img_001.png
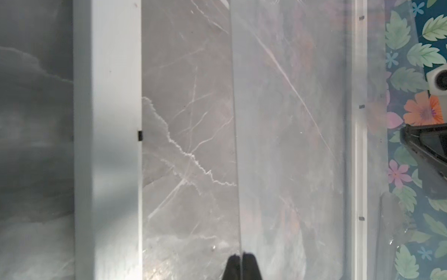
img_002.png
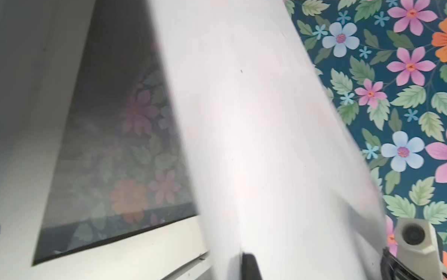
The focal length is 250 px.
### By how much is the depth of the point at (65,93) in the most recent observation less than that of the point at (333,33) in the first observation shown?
5.5 inches

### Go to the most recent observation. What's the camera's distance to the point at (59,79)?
6.2 inches

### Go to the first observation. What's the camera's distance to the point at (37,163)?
4.4 inches

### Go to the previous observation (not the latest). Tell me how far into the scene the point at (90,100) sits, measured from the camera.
4.0 inches

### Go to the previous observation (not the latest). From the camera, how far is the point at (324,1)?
11.1 inches

